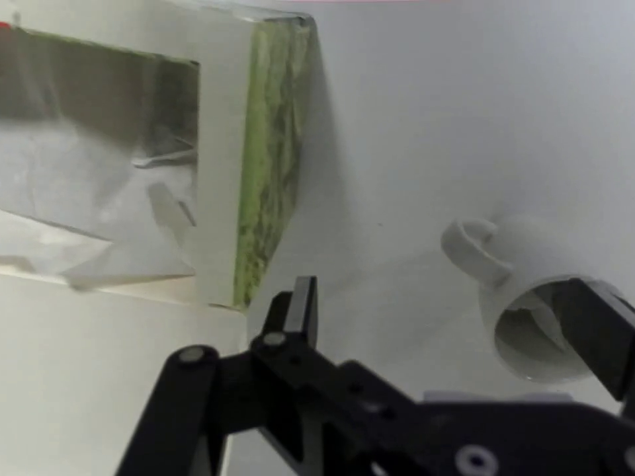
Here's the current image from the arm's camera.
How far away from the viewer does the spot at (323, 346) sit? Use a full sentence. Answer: The distance from the camera to the spot at (323, 346) is 38.9 centimeters.
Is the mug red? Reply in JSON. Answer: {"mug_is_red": false, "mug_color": "white"}
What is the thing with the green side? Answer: It looks like an open box with a window or opening in it.
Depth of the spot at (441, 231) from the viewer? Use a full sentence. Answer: As far as I can tell, the spot at (441, 231) is 33.0 centimeters from the camera.
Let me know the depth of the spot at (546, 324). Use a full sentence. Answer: The depth at the spot at (546, 324) is 26.2 centimeters.
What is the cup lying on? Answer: a pale, flat surface
